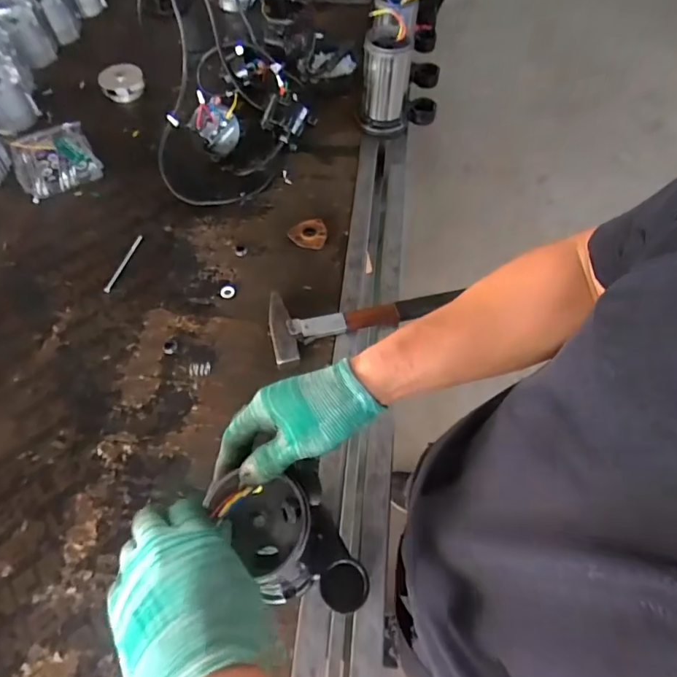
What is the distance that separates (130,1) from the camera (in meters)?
1.280

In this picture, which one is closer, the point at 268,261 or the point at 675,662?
the point at 675,662

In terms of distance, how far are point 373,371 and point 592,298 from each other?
0.619 feet

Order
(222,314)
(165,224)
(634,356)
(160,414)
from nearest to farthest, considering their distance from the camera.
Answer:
(634,356) < (160,414) < (222,314) < (165,224)

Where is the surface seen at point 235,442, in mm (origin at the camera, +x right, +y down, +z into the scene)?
(-89, 89, 411)

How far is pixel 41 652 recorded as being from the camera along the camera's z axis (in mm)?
544

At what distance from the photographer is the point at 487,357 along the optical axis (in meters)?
0.404

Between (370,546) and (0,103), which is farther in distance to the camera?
(0,103)

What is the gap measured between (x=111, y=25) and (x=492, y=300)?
52.00 inches

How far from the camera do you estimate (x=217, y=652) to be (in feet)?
0.947

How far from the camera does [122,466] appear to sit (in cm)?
64.0

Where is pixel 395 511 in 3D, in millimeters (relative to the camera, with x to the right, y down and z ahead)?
(162, 482, 1347)

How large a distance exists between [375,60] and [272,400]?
718 millimetres

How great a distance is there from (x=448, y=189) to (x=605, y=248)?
159.0 centimetres

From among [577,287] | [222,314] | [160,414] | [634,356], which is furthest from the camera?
[222,314]

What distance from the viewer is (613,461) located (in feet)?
0.804

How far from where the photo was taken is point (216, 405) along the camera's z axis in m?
0.685

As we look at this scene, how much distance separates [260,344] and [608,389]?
0.553 metres

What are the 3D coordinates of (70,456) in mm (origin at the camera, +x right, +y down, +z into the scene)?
(-361, 157, 642)

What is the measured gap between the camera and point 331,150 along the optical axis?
3.097 feet

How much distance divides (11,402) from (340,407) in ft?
1.861

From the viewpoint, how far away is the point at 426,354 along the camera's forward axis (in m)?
0.389

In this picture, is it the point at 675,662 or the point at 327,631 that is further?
the point at 327,631
